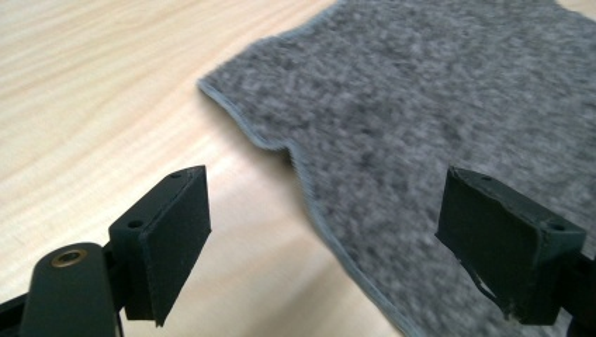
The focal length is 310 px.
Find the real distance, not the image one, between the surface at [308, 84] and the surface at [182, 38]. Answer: Just about 90 mm.
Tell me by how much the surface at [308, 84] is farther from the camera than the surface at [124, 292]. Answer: Approximately 125 mm.
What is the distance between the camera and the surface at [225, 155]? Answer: 162 mm, roughly.
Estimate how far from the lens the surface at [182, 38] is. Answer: 199 mm, roughly.
